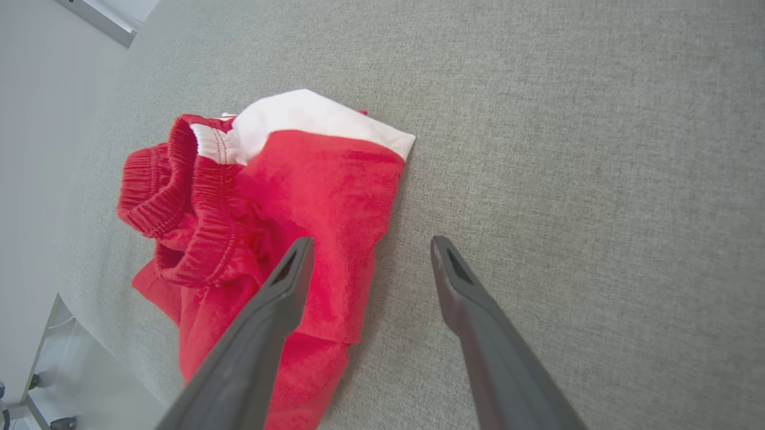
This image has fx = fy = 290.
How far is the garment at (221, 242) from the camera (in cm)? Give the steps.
Physical size ≈ 13.6 cm
Edge pixels: (118, 214), (370, 282)
Size in the image = √((370 − 118)² + (282 − 214)²) = 261 px
Distance = focal length × physical size / size in the image = 290 × 13.6 / 261 = 15.1 cm
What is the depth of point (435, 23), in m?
0.17
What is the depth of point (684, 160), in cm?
11.1
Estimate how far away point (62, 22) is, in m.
0.69
